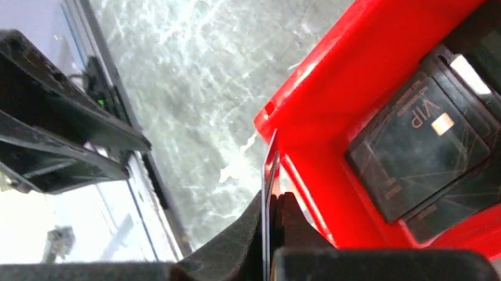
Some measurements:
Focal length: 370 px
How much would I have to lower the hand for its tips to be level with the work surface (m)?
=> 0.116
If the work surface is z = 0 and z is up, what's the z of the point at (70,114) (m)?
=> 0.137
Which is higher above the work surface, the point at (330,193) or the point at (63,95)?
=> point at (63,95)
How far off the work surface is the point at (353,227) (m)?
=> 0.027
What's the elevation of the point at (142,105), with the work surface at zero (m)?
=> 0.000
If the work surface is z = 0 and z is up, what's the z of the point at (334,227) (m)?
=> 0.040
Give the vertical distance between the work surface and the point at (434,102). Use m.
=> 0.017
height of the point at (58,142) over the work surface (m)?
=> 0.153
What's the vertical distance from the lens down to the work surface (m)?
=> 0.219
